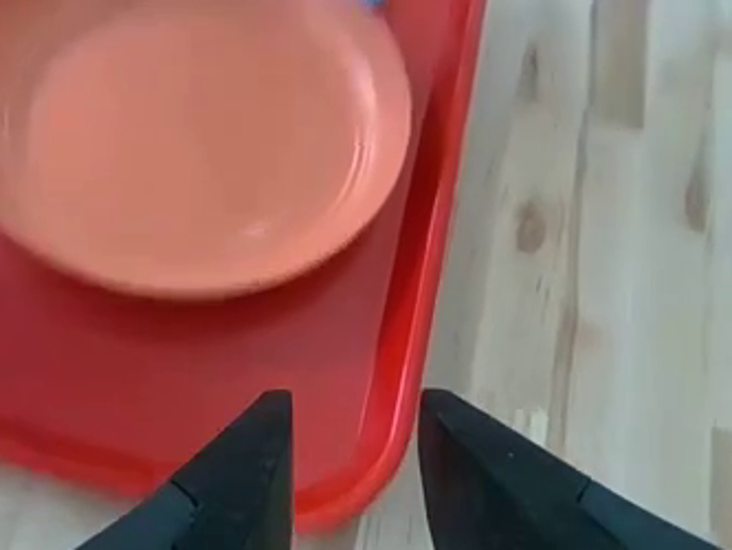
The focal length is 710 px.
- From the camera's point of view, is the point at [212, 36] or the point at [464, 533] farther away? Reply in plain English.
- The point at [212, 36].
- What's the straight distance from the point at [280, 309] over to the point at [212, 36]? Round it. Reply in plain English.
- Straight line: 19 centimetres.
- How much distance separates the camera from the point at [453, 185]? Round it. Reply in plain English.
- It's 42 centimetres away.
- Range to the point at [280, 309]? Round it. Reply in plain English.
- The point at [280, 309] sits about 38 centimetres away.
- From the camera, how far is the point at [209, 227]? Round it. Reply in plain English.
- About 38 centimetres from the camera.
